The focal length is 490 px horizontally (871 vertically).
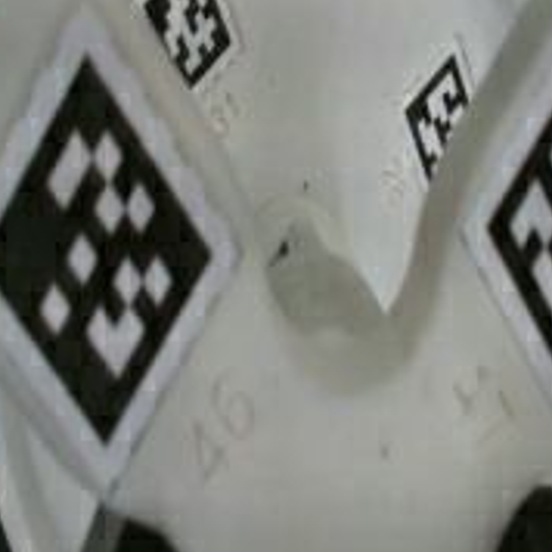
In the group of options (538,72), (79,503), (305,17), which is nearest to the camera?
(538,72)

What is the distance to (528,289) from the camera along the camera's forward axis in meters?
0.05

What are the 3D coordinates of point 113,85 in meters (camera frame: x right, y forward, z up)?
(-0.015, 0.048, 0.010)

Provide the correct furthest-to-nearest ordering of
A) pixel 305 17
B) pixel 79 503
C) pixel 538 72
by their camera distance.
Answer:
1. pixel 79 503
2. pixel 305 17
3. pixel 538 72

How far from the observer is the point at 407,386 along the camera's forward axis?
54mm

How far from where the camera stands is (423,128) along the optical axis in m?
0.14

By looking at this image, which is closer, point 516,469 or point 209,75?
point 516,469

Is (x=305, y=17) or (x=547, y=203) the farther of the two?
(x=305, y=17)

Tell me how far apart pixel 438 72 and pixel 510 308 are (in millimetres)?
94

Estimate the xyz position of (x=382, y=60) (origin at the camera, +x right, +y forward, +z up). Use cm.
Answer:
(3.0, 13.6, 3.4)

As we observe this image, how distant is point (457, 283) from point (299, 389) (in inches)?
0.73

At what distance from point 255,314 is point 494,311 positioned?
2.6 centimetres

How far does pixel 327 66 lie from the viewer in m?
0.14

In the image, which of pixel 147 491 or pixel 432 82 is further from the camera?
pixel 432 82

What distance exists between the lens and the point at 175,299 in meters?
0.05

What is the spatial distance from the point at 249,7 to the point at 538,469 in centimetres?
10.1

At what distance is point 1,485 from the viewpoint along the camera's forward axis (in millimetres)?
170

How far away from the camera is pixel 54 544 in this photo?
166mm

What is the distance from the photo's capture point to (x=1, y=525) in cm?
18.3

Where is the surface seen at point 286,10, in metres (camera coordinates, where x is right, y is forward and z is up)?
(0.003, 0.134, 0.041)

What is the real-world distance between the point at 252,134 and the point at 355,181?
0.03m

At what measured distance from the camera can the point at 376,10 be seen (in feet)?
0.44

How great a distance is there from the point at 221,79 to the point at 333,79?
0.102ft
